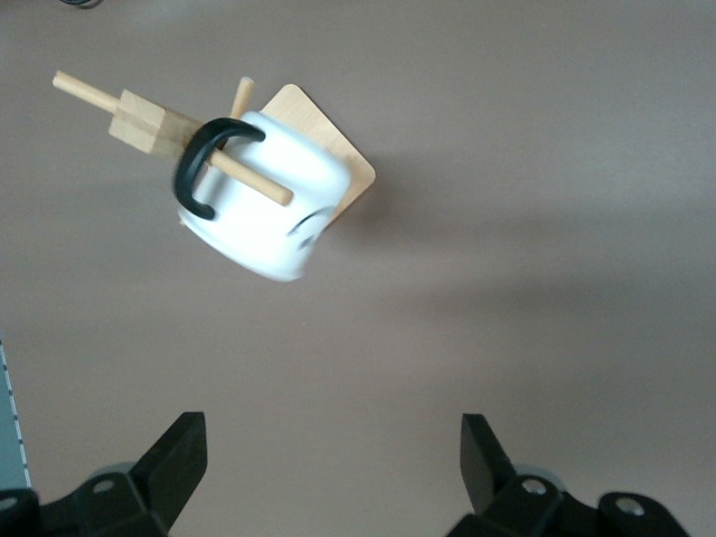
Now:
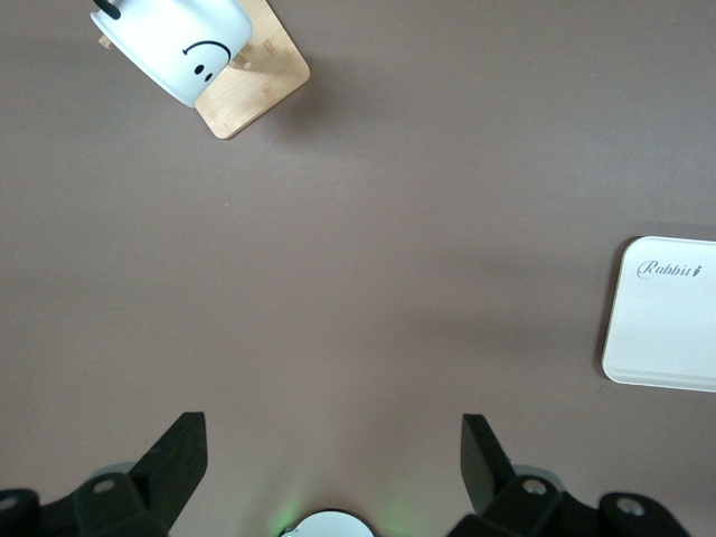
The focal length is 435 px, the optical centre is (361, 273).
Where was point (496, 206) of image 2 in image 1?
[599, 282]
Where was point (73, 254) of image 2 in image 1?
[150, 394]
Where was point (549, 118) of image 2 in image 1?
[647, 179]
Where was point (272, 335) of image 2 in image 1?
[370, 452]
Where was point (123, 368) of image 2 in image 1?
[215, 505]
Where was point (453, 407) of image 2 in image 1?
hidden
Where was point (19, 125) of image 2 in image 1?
[83, 273]
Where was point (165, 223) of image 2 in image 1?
[241, 350]
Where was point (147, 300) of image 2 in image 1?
[232, 432]
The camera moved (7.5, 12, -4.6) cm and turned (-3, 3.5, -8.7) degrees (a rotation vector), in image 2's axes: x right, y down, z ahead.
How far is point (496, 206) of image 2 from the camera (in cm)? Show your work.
In image 1: (599, 282)
Lens distortion: small
With the camera's turn undone = (599, 282) rotated by (3, -3.5, 8.7) degrees = (563, 292)
Parallax in y = 292 - 206 = 86 px
Pixels from centre = 292 - 273 = 19 px
Depth = (focal length * move down - pixels from centre * move ahead) / parallax = (435 * 12 - 19 * (-4.6)) / 86 = (5220 - (-87.4)) / 86 = 5307.4 / 86 = 61.7 cm
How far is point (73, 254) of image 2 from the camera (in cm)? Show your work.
In image 1: (150, 394)
Lens distortion: small
With the camera's turn undone = (150, 394) rotated by (3, -3.5, 8.7) degrees = (104, 338)
Parallax in y = 338 - 254 = 84 px
Pixels from centre = 338 - 273 = 65 px
Depth = (focal length * move down - pixels from centre * move ahead) / parallax = (435 * 12 - 65 * (-4.6)) / 84 = (5220 - (-299)) / 84 = 5519 / 84 = 65.7 cm
